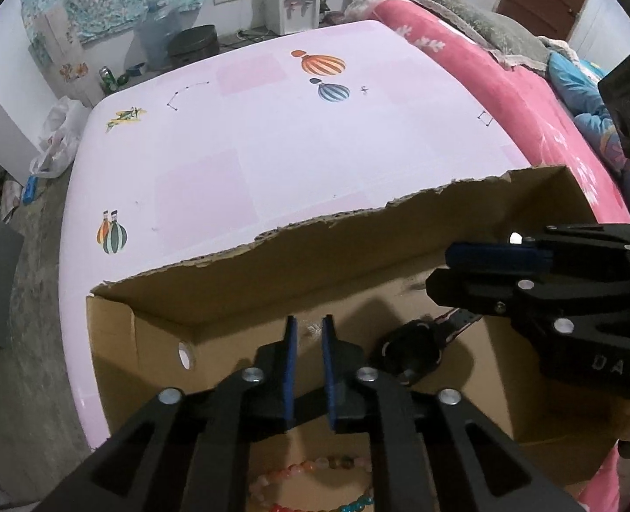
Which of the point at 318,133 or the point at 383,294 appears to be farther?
the point at 318,133

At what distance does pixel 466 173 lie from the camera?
237 millimetres

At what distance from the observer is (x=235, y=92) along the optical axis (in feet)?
0.907

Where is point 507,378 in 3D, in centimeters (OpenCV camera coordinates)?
(16.5, 10.3, 16.7)

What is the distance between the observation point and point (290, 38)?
12.92 inches

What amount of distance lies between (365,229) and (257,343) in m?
0.113

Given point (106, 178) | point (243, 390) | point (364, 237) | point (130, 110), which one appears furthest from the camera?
point (130, 110)

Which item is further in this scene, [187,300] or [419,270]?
[419,270]

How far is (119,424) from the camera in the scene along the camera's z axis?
66 mm

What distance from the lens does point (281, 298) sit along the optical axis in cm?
16.9

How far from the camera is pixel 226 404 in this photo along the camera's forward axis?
6.3 cm

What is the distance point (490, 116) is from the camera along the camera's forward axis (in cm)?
25.9

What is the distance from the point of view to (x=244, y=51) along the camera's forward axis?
319mm

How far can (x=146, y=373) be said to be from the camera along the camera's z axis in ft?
0.325

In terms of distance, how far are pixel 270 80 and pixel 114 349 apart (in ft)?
1.096

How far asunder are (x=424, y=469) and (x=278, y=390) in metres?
0.048

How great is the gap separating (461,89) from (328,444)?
42.7 centimetres

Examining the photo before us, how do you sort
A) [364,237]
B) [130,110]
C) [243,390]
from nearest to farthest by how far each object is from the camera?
[243,390] < [364,237] < [130,110]

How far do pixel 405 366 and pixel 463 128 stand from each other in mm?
265

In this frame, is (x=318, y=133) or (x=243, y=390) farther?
(x=318, y=133)

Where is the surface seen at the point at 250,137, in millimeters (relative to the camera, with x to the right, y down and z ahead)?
(-65, -120, 247)

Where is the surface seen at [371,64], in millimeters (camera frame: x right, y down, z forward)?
(77, -259, 287)

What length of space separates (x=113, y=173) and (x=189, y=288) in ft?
0.777
